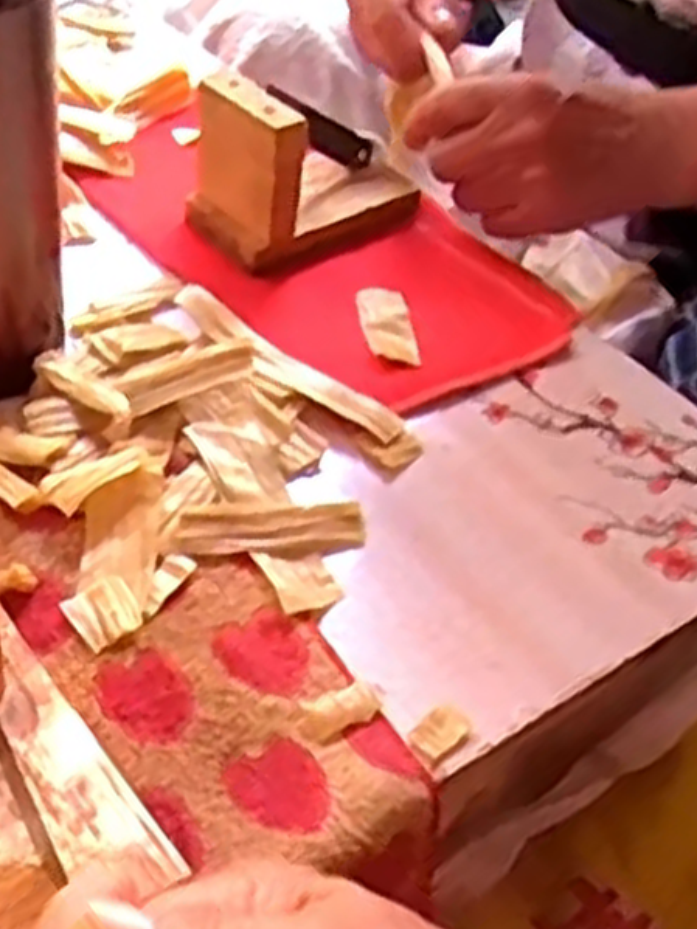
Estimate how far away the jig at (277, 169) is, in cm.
58.7
